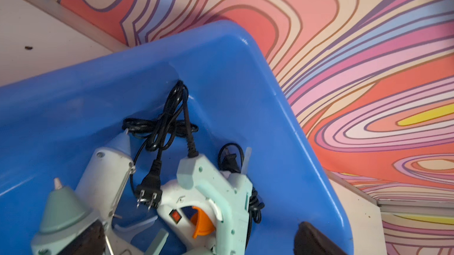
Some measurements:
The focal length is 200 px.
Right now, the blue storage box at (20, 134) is 13 centimeters from the gripper tips.
